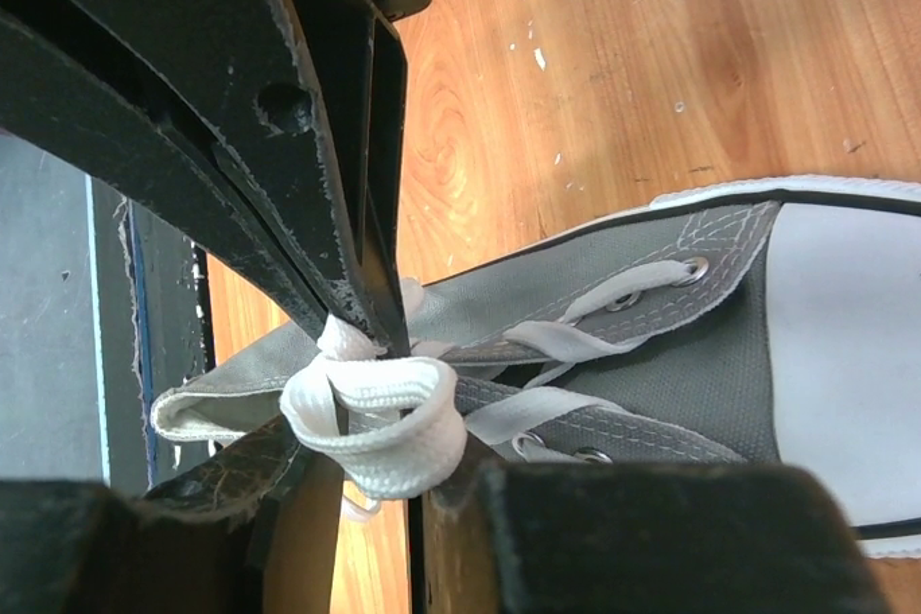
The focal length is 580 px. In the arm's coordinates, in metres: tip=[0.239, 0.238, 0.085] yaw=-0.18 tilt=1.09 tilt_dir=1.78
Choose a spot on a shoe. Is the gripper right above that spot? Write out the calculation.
Shoe: at (731, 327)
Spot straight below the gripper: (505, 376)
Offset right in the image ≈ 0.078 m
Offset up in the image ≈ 0.012 m
Image right, in the arm's axes = (cos(yaw), sin(yaw)) = (cos(-0.18), sin(-0.18)) = (0.984, -0.179)
Image up, in the arm's axes = (-sin(yaw), cos(yaw)) = (0.179, 0.984)
Move = offset right × image right + offset up × image up = 0.078 × (0.984, -0.179) + 0.012 × (0.179, 0.984) = (0.079, -0.002) m
Target = tip + move = (0.239, 0.238) + (0.079, -0.002) = (0.318, 0.236) m
Distance to move = √(0.079² + (-0.002)²) = 0.079 m
Lined up (within 0.02 m)? 0.079 ≥ 0.02, so no
